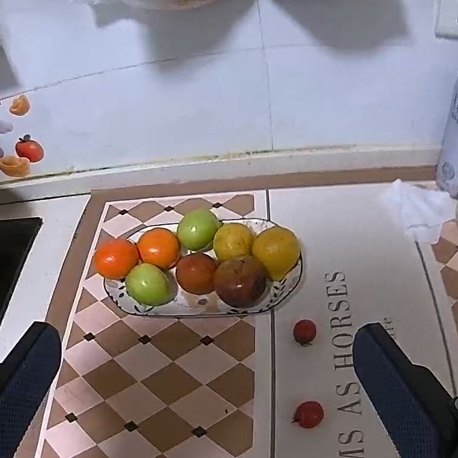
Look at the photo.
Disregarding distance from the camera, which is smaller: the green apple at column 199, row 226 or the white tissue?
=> the green apple
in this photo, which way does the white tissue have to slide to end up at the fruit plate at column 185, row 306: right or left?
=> left
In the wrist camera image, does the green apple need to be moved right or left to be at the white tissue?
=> right
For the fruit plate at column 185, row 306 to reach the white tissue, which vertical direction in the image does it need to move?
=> up
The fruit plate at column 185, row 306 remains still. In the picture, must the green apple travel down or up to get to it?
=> down
